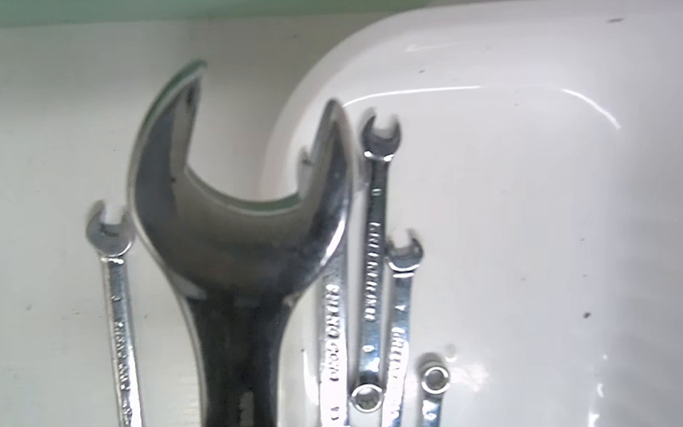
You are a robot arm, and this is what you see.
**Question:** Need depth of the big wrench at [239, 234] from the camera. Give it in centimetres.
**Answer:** I'd say 8.0 centimetres.

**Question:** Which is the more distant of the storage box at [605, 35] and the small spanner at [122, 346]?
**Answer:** The small spanner, it's more distant.

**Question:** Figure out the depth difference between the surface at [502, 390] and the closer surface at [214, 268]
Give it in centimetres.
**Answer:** 15.1 centimetres, approximately.

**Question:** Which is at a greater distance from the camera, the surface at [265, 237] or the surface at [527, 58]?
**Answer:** Probably the surface at [527, 58].

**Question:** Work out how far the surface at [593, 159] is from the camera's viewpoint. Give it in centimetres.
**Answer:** 21.8 centimetres, roughly.

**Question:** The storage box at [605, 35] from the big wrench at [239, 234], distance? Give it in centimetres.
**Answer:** 12.6 centimetres or so.

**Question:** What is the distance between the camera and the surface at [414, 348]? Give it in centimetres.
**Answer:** About 22.0 centimetres from the camera.

